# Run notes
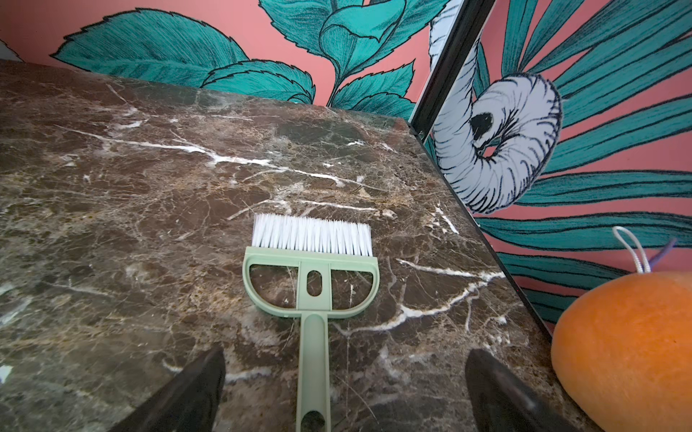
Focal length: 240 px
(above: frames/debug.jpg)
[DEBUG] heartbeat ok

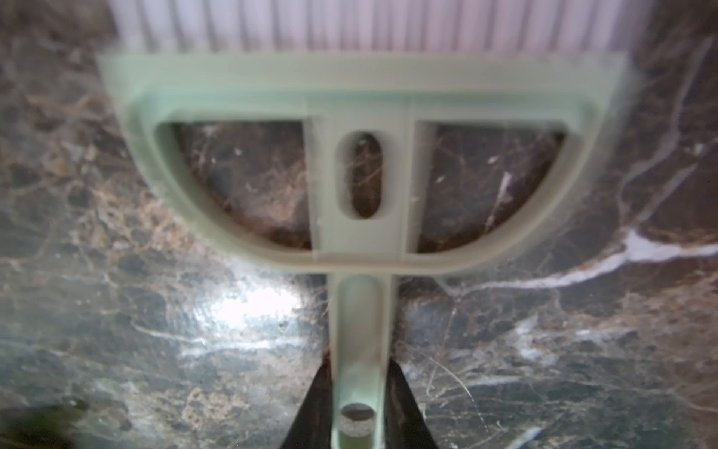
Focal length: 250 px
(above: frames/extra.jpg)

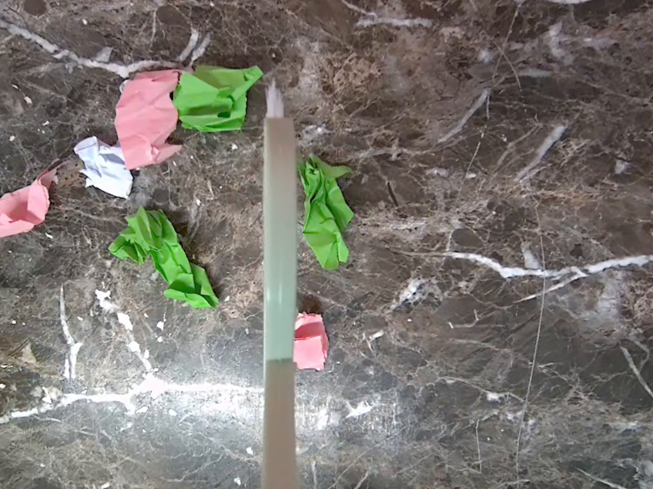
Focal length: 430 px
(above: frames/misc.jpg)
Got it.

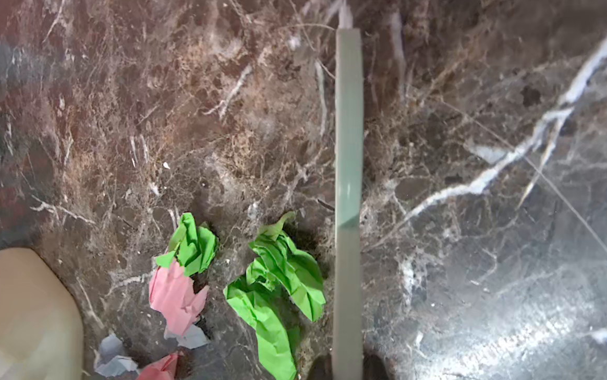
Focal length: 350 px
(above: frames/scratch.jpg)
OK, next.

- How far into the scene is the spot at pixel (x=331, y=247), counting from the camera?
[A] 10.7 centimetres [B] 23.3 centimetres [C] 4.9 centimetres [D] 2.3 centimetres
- [B]
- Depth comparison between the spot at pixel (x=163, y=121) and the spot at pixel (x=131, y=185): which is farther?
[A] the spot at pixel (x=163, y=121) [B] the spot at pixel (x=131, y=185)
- [B]
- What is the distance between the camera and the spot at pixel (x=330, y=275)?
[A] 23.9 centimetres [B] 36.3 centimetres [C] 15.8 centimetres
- [A]
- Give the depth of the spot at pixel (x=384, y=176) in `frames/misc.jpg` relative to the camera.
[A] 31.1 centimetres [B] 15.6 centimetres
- [A]
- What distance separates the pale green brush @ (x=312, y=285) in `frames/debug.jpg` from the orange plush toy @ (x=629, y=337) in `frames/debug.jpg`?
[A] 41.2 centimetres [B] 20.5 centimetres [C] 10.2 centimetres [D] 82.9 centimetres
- [B]
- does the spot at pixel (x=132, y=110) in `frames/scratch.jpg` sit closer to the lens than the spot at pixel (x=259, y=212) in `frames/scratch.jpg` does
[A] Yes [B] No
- [B]
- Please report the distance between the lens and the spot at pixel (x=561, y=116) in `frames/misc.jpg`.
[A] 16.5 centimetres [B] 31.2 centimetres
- [B]
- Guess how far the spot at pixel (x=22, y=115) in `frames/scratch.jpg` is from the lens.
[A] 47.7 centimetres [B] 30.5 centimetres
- [A]
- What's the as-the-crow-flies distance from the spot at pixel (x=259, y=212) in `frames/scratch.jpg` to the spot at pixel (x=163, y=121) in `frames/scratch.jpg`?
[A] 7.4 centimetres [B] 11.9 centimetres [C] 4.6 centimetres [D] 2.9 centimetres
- [B]
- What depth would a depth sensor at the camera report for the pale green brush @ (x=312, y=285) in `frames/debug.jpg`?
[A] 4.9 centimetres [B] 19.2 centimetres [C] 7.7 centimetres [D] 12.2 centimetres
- [B]
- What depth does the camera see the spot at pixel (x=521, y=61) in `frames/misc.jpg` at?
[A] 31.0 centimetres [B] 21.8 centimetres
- [A]
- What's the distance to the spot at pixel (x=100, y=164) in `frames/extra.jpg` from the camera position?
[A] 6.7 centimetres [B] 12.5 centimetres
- [A]
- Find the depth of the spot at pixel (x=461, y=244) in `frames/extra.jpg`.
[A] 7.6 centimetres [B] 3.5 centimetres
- [A]
